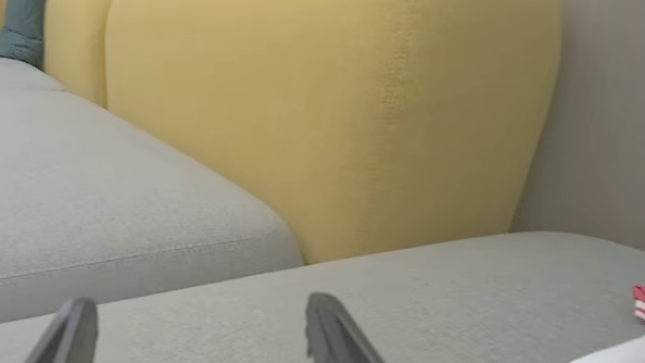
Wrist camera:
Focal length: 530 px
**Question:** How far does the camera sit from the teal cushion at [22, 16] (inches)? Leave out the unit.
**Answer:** 81.6

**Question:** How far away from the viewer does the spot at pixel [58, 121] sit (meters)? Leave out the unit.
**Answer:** 1.005

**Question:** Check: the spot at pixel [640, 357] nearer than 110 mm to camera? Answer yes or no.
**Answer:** no

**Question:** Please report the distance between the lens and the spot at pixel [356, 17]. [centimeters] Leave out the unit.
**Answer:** 67.8

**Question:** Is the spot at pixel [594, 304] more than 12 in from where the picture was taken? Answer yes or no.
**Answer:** yes

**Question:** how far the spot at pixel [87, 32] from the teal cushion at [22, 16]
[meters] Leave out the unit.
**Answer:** 0.760

